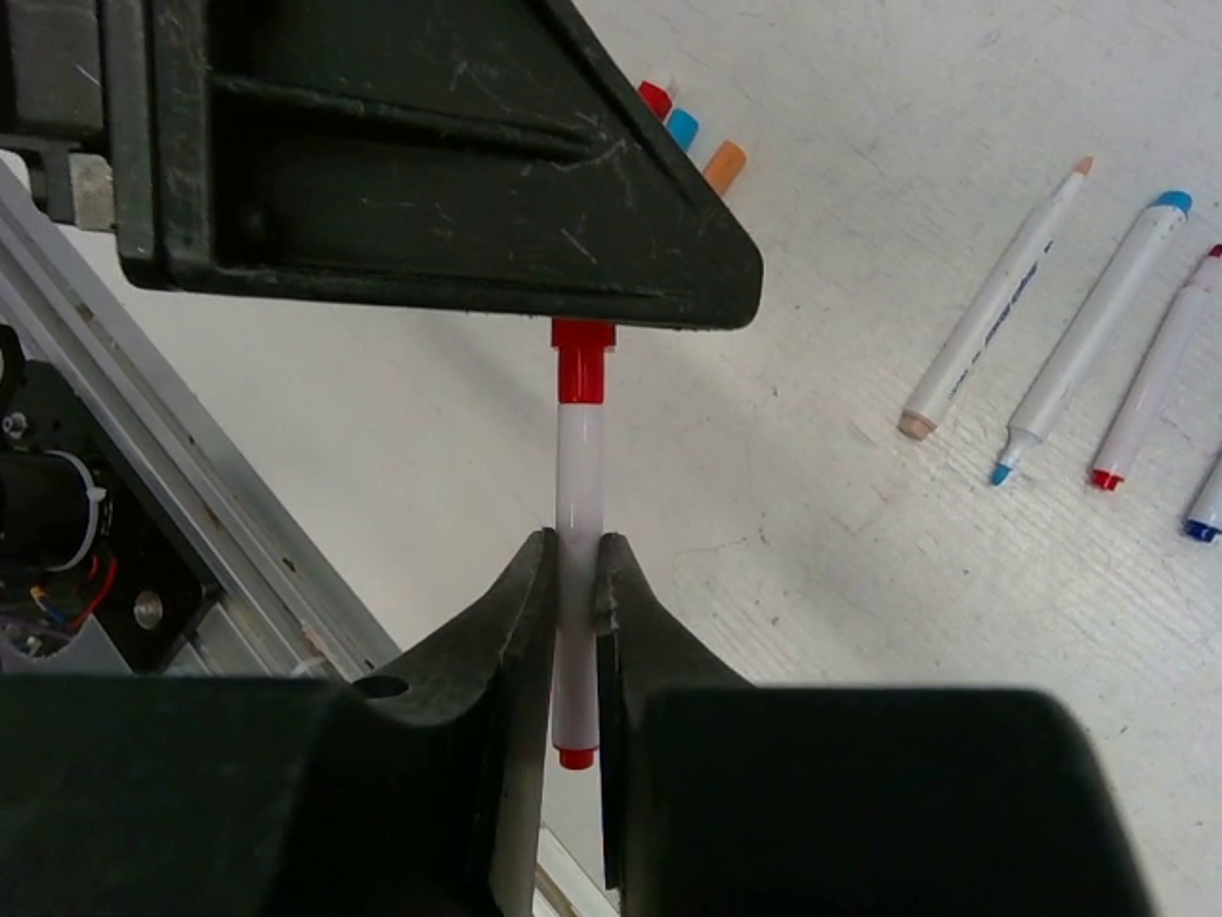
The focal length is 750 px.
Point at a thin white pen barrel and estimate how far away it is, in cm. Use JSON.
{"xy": [579, 447], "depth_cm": 14.1}
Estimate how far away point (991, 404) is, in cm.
27.0
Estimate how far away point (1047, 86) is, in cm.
26.9
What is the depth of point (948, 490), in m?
0.274
